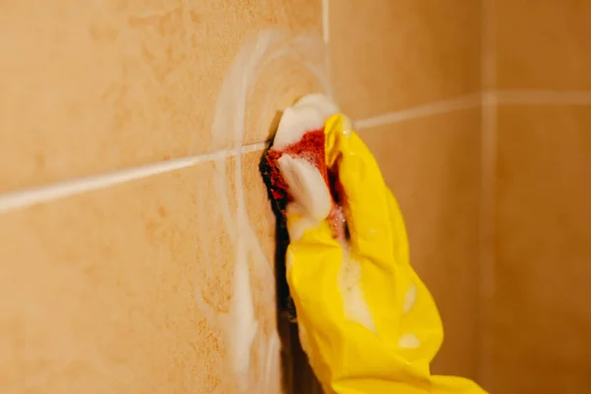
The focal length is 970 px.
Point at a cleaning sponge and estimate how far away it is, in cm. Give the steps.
Location: (304, 164)
Opposite edges: (296, 103), (312, 220)
Size in pixels = √((312 − 296)² + (220 − 103)²) = 118 px
Physical size ≈ 7.9 cm
Distance = focal length × physical size / size in pixels = 970 × 7.9 / 118 = 64.9 cm
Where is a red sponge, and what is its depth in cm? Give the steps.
Location: (318, 161)
Opposite edges: (286, 146), (346, 235)
Size in pixels = √((346 − 286)² + (235 − 146)²) = 107 px
Physical size ≈ 7.4 cm
Distance = focal length × physical size / size in pixels = 970 × 7.4 / 107 = 67.1 cm
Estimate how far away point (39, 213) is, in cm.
49.9
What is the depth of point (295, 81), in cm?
69.7
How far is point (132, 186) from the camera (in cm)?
54.7
